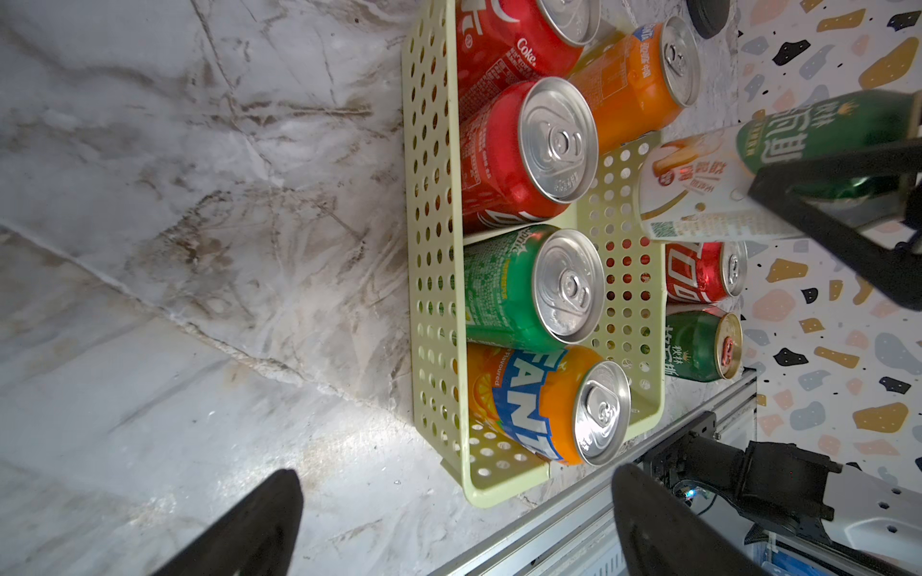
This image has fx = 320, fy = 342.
1. Tell me whether the jaws would still fall short of the orange can near (638, 85) once pushed 72 millimetres along their axis.
A) Yes
B) No
A
2. Work out how far left or right the red cola can near (529, 140) is from the claw.
A) left: 34 millimetres
B) right: 34 millimetres
B
3. How far is the red cola can near (529, 140) from where the picture was taken?
A) 86 millimetres
B) 148 millimetres
B
4. How far do the fingertips need to slide left or right to match up with the orange can near (638, 85)?
A) right: 116 millimetres
B) left: 116 millimetres
A
5. wrist camera vertical offset from the gripper axis to the red cola can near (529, 140)
A) down: 82 millimetres
B) up: 82 millimetres
B
